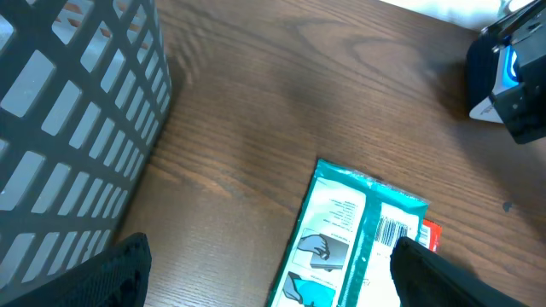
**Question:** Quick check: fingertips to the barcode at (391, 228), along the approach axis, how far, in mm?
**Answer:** In the pointing direction, the distance still to close between the jaws and the barcode at (391, 228) is 168 millimetres.

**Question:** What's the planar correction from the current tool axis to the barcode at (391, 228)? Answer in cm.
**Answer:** In the gripper's frame, pointing the fingers straight at the barcode at (391, 228) calls for a shift of 12.9 centimetres right and 13.7 centimetres down.

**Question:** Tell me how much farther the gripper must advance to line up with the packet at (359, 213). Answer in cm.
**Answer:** The axial distance from the jaws to the packet at (359, 213) is 17.6 centimetres.

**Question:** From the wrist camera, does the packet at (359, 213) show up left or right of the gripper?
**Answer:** The lateral correction needed for the packet at (359, 213) is to the right.

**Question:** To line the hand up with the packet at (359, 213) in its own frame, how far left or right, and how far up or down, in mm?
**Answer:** To line the gripper up with the packet at (359, 213) in its own frame, it should move 94 millimetres right and 122 millimetres down.

